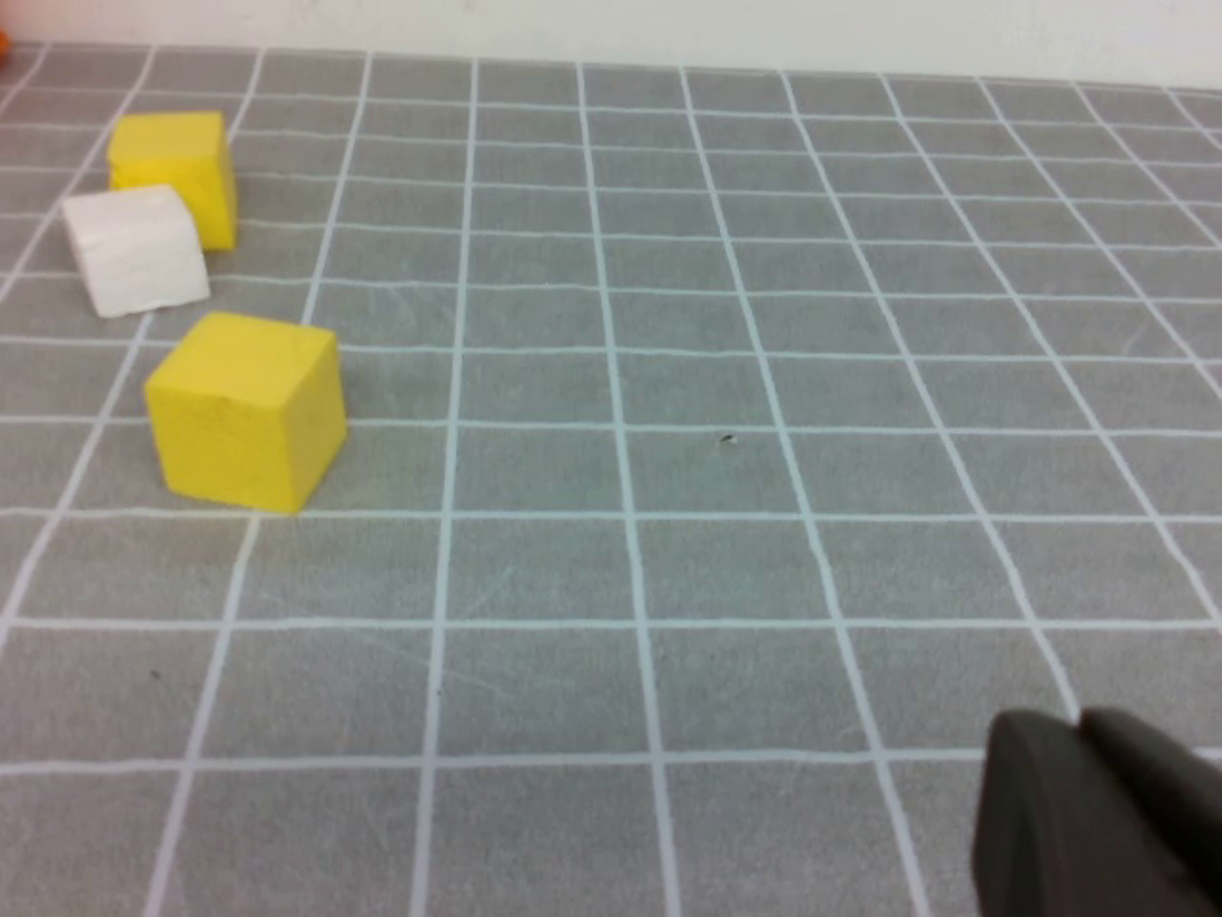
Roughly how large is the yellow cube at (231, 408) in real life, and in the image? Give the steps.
Physical size ≈ 5.3 cm
Opposite edges: (146, 394), (343, 427)
Size in the image = sqrt((343 - 146)^2 + (427 - 394)^2) = 200 px
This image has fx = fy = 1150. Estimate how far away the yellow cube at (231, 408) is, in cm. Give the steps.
Distance from the camera = focal length * physical size / size in the image = 1150 * 5.3 / 200 = 30.5 cm
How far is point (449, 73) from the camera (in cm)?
53.9
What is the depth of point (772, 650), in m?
0.28
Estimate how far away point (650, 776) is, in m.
0.25
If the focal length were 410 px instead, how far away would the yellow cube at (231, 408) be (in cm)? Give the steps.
Distance from the camera = focal length * physical size / size in the image = 410 * 5.3 / 200 = 10.9 cm
